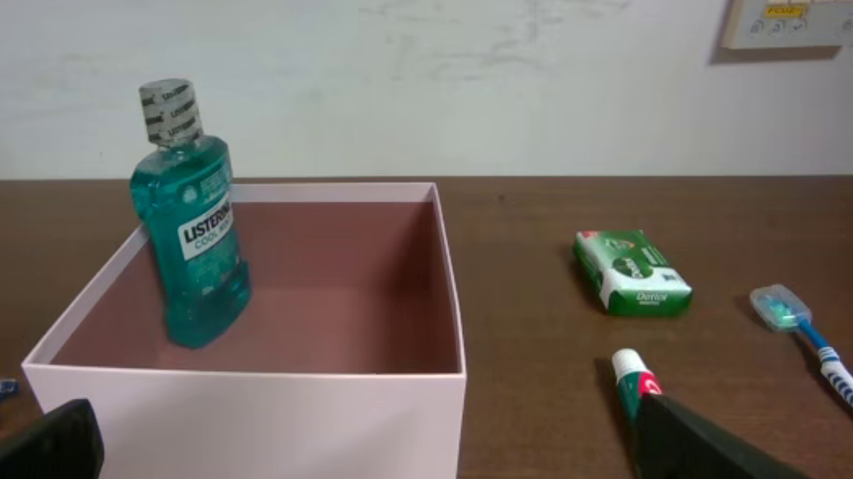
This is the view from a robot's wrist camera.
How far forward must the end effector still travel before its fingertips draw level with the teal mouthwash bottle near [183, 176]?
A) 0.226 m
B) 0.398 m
A
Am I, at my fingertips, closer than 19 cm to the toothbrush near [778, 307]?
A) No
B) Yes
A
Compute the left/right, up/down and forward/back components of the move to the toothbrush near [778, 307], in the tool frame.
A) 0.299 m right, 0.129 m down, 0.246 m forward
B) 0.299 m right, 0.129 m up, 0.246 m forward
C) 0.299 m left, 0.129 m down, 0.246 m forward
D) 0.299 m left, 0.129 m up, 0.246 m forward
A
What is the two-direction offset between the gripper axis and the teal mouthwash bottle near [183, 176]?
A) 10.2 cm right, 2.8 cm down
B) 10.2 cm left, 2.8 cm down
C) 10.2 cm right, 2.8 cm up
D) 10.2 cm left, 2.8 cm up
B
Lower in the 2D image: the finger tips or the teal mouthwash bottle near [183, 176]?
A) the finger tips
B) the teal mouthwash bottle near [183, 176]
A
